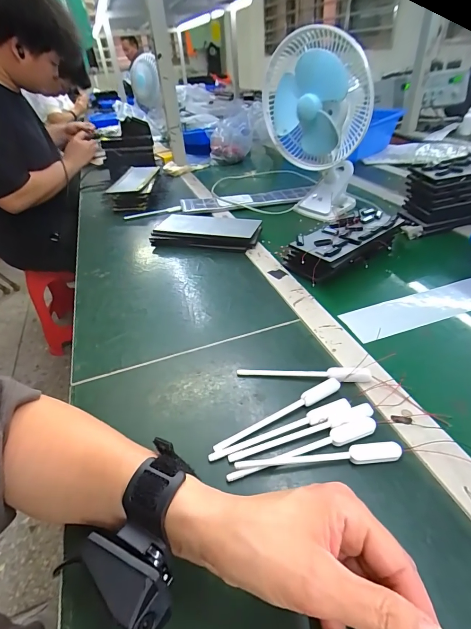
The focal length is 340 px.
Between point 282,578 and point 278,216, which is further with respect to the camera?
point 278,216

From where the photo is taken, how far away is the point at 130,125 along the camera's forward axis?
3.140 ft

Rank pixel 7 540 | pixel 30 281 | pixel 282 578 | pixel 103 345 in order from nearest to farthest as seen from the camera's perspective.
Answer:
pixel 282 578 < pixel 103 345 < pixel 7 540 < pixel 30 281

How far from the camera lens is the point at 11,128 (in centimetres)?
102.6

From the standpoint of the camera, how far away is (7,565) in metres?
0.873

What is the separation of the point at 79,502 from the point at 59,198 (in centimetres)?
110.6

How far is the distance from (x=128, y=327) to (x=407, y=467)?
1.183 feet

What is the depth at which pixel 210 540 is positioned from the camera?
0.614 feet

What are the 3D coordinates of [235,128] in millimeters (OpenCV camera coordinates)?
(-1, -602, 1093)

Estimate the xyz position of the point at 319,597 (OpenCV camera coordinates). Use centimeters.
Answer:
(4.0, 13.3, 15.9)

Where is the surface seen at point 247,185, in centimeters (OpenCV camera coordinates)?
(3.5, -37.6, 98.5)

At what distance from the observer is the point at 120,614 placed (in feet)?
0.595

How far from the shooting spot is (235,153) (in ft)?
3.635

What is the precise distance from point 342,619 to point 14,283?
2172 millimetres

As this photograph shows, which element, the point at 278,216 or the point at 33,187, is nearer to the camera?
the point at 278,216

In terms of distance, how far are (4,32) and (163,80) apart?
43.7 cm

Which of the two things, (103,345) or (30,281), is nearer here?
(103,345)

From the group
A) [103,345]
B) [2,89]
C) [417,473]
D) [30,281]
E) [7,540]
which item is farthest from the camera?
[30,281]

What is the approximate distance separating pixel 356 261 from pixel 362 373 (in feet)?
0.865

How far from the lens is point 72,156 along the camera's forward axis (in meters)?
1.181

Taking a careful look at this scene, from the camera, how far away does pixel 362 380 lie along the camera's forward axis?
1.195 ft

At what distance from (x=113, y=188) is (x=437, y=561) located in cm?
85.2

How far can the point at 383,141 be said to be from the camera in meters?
1.030
